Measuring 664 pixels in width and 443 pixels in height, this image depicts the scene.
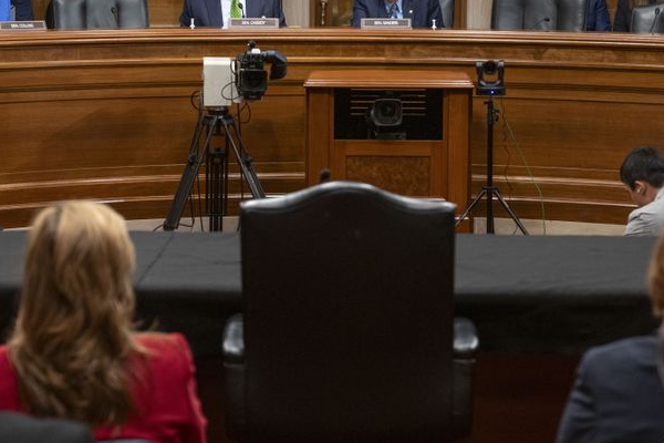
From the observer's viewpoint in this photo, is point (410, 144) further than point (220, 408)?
Yes

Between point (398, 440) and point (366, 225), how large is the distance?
1.74ft

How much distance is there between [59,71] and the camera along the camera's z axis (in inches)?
474

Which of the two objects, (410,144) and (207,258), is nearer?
(207,258)

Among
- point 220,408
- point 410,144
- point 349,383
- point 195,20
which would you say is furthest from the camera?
point 195,20

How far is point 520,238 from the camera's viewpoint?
6463 mm

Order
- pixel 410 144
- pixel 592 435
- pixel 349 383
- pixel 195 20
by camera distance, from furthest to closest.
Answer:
pixel 195 20 > pixel 410 144 > pixel 349 383 > pixel 592 435

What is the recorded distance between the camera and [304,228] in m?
4.89

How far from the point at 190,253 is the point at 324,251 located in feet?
3.89

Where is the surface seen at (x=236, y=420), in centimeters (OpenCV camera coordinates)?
(-21, 44, 510)

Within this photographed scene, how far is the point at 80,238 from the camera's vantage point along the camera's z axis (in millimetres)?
3995

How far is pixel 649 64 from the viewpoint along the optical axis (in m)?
12.1

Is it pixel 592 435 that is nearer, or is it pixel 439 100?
pixel 592 435

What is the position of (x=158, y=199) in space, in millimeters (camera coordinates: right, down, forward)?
(-940, -117, 12524)

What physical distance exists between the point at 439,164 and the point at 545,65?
1.27 meters

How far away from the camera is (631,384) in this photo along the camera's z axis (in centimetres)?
394

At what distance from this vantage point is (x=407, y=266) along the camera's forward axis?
4.94 meters

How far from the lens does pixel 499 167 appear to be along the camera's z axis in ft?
41.4

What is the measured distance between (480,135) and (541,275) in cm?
683

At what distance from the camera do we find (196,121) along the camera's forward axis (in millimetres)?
12465

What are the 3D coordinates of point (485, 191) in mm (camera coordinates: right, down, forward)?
(796, -158, 11971)

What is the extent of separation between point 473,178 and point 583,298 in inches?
284

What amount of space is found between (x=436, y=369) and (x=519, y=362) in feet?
2.80
